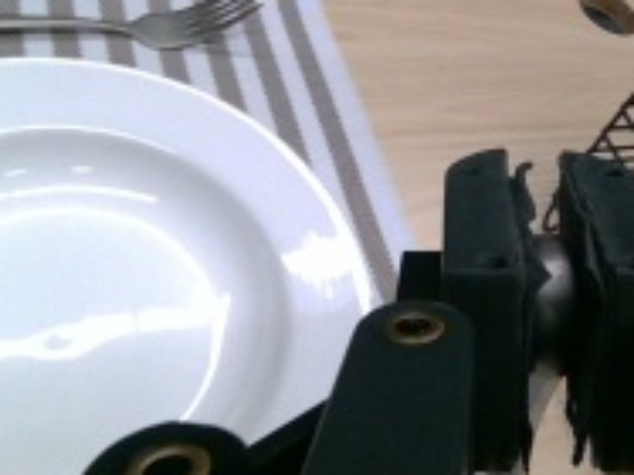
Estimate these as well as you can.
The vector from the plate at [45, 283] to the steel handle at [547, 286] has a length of 9.6in.
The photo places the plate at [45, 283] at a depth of 11.7in.
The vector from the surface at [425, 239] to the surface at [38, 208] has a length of 6.3in.
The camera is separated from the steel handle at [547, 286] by 3.5in.
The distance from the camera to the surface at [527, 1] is 18.6in.
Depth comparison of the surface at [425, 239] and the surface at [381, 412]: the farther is the surface at [425, 239].
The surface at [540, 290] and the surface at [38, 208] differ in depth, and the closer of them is the surface at [540, 290].
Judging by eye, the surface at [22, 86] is 12.1in from the camera.
